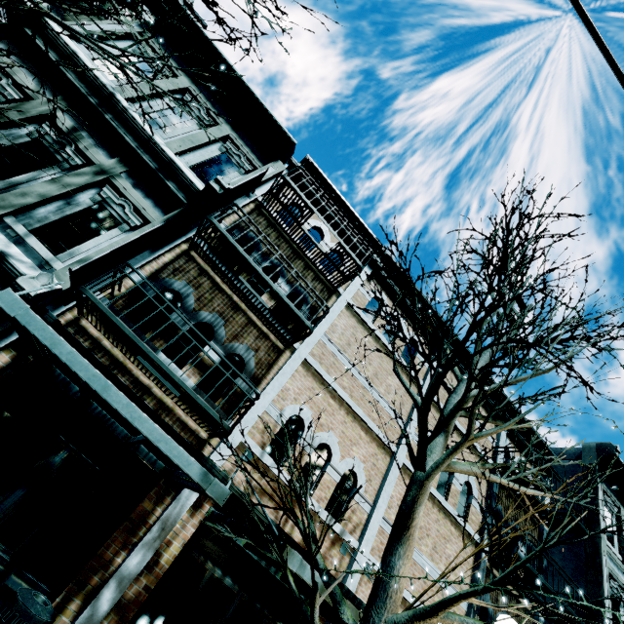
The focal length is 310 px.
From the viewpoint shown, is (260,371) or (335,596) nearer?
(335,596)

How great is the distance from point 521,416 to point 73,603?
657 centimetres

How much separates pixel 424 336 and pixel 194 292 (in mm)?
7982

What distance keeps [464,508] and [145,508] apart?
29.8 feet

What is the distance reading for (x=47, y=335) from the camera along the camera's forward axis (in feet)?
9.82

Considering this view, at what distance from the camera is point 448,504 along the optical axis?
8992 millimetres

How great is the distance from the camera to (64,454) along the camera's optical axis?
506cm

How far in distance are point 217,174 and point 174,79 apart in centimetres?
283

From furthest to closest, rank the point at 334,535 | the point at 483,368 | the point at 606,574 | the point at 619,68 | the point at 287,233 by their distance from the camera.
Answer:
the point at 606,574
the point at 287,233
the point at 334,535
the point at 483,368
the point at 619,68

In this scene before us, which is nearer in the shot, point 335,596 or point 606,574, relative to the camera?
point 335,596

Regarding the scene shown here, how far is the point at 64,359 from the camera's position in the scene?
9.87 feet

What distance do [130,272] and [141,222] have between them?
45.7 inches

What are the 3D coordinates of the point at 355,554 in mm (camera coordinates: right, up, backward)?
(965, -5390, -6941)

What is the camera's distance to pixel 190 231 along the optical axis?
24.1 ft

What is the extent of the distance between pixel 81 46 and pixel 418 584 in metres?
15.4

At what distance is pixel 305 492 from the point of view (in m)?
2.56

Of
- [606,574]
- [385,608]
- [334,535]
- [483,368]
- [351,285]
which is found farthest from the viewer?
[606,574]

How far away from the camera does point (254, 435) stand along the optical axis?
6.71 meters

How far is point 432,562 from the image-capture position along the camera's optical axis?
8.11 m

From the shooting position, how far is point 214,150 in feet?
28.2

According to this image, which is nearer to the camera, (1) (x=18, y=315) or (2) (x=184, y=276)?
(1) (x=18, y=315)

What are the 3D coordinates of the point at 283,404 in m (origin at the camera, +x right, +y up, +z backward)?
(-0.67, -2.16, -7.31)

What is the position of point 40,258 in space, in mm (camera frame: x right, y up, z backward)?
(-4862, 951, -5586)
